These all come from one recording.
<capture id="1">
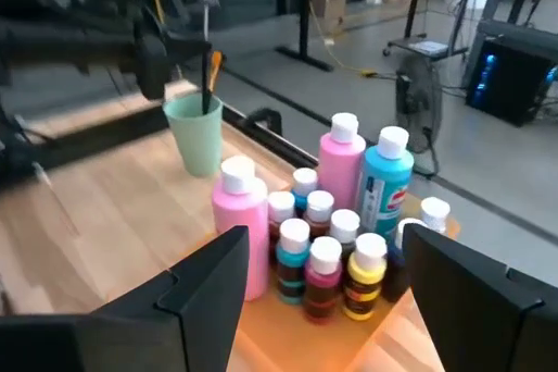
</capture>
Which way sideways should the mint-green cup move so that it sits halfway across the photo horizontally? Right
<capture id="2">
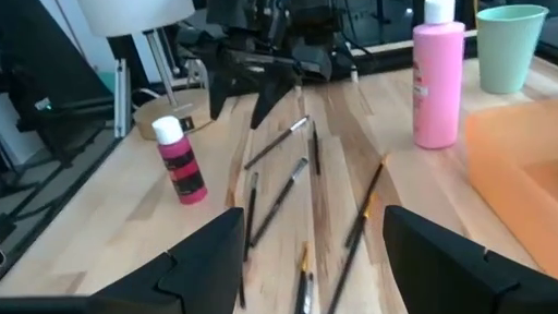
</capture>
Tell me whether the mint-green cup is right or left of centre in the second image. Right
